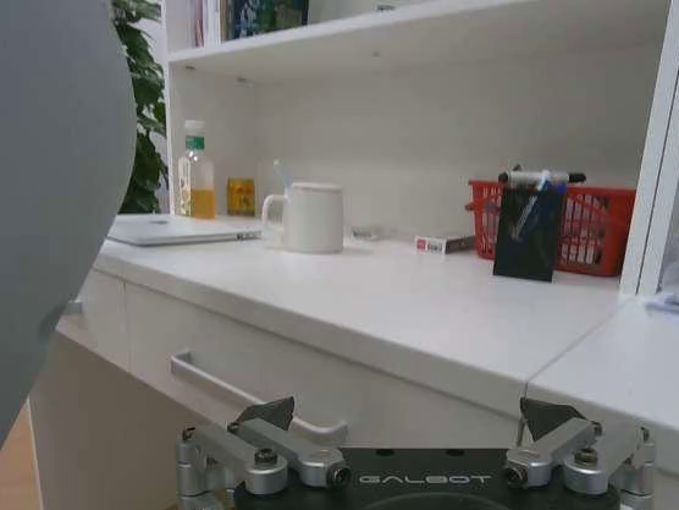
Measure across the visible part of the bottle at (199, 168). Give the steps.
Real span ~ 6.8 cm
Edge pixels: (178, 167), (212, 170)
Span in the image = sqrt((212 - 178)**2 + (170 - 167)**2) = 34 px
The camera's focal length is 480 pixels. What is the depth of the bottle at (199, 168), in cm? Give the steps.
Depth = focal length * real span / span in the image = 480 * 6.8 / 34 = 96.0 cm
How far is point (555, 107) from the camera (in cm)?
78.4
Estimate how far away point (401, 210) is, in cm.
100.1
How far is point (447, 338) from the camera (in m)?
0.347
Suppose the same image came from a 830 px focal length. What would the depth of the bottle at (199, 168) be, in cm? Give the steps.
Depth = focal length * real span / span in the image = 830 * 6.8 / 34 = 166.0 cm
